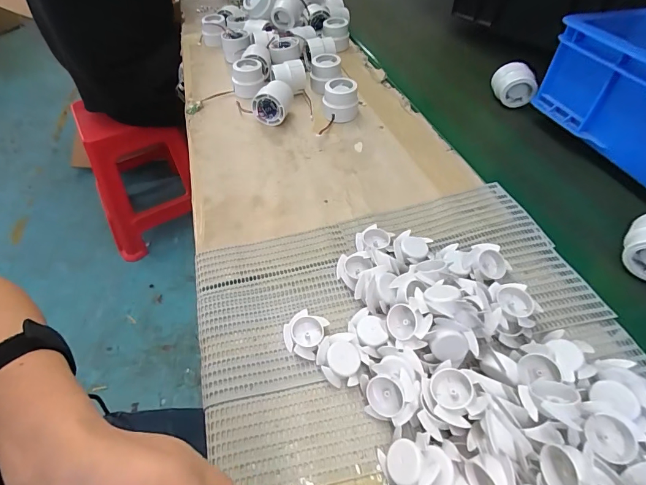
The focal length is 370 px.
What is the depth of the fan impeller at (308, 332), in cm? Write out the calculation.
Endpoints: (307, 309), (290, 352)
Physical span ≈ 4.0 cm
Span in the image = √((307 - 290)² + (352 - 309)²) = 46 px
Distance = focal length · physical span / span in the image = 370 · 4.0 / 46 = 32.2 cm
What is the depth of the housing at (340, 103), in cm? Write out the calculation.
Endpoints: (340, 77), (340, 123)
Physical span ≈ 7.0 cm
Span in the image = 123 - 77 = 46 px
Distance = focal length · physical span / span in the image = 370 · 7.0 / 46 = 56.3 cm
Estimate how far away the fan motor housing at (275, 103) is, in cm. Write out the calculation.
Endpoints: (274, 80), (274, 126)
Physical span ≈ 7.2 cm
Span in the image = 126 - 80 = 46 px
Distance = focal length · physical span / span in the image = 370 · 7.2 / 46 = 57.9 cm
